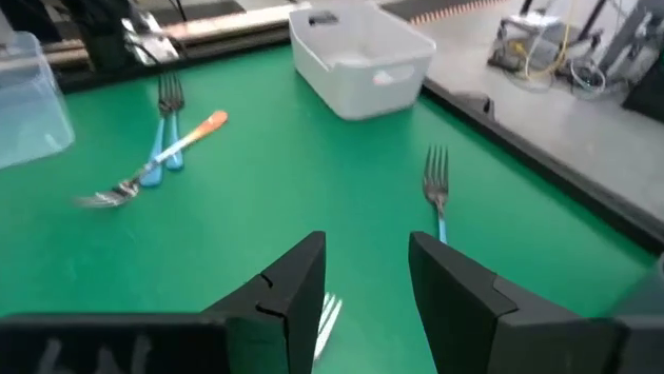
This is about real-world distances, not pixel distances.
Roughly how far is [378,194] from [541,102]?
2274 millimetres

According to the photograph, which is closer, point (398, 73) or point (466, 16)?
point (398, 73)

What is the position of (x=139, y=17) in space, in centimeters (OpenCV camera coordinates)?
(-33.3, -29.4, 59.6)

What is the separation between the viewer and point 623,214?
333 mm

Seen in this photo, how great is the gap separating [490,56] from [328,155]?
2.70 metres

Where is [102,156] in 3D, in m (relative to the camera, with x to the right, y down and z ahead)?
(-0.256, -0.034, 0.385)

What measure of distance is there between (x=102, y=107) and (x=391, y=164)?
15.00 inches

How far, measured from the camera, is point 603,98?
222.7 cm

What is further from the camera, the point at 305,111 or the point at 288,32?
the point at 288,32

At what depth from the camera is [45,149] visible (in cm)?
38.0

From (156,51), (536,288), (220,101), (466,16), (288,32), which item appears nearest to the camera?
(536,288)

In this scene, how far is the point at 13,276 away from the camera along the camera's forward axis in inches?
11.00

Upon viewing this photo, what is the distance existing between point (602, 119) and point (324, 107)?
2309 millimetres

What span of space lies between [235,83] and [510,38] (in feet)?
9.47

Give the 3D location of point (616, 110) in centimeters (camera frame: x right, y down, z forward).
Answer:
(179.5, -48.6, 212.5)

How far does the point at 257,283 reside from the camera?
0.07m

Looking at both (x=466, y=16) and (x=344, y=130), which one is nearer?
(x=344, y=130)

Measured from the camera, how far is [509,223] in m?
0.34

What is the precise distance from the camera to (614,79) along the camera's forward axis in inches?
93.06

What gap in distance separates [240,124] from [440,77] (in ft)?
7.24

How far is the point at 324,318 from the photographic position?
0.27 meters

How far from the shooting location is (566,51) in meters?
2.53

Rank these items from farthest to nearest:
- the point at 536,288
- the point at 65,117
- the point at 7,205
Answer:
the point at 65,117
the point at 7,205
the point at 536,288
